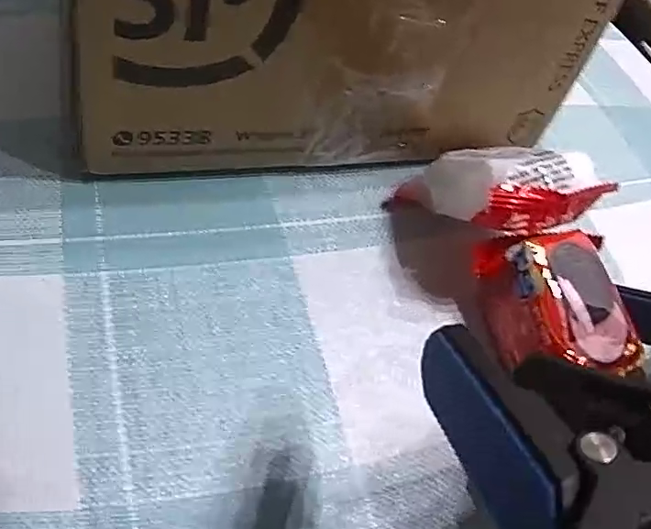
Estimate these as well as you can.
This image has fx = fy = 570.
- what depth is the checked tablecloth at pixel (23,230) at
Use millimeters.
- That's 205 mm.
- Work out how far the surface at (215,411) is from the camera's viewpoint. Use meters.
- About 0.191 m from the camera.
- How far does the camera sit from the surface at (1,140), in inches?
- The depth is 8.9 in.
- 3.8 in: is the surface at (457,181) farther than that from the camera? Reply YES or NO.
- YES.
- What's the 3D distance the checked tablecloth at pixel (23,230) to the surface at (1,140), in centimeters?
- I'd say 5.5 cm.
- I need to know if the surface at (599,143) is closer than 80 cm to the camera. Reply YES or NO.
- YES.
